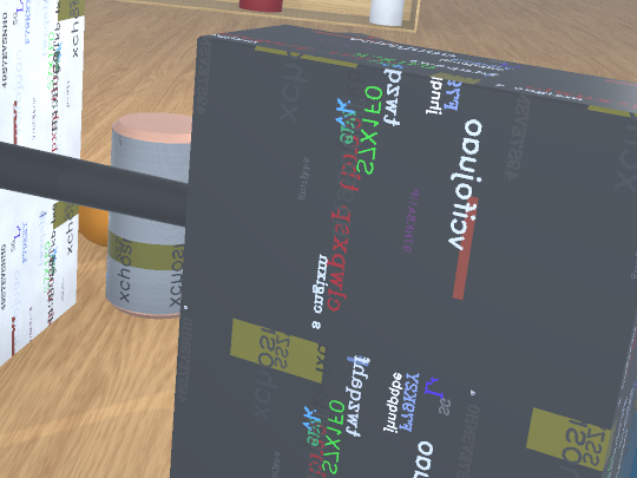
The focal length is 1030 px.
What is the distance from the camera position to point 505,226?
1.011 feet

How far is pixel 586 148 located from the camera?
292 mm

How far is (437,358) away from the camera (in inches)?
12.97

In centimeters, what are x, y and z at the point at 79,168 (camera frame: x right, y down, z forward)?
(-11.4, -3.4, 49.3)

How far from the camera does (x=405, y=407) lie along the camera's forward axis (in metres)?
0.339

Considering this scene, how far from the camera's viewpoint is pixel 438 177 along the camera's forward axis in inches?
12.36

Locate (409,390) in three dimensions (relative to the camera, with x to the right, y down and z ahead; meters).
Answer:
(0.030, 0.049, 0.337)

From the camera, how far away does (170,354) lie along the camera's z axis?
24.29 inches

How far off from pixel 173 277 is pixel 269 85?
0.339 meters

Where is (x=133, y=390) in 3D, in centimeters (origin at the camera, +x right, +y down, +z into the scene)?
(-10.2, 8.3, 57.1)

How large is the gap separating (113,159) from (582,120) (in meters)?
0.407

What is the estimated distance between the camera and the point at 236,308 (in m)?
0.359

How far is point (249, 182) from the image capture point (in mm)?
344

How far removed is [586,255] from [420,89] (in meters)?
0.069

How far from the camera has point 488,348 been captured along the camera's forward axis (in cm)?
32.0
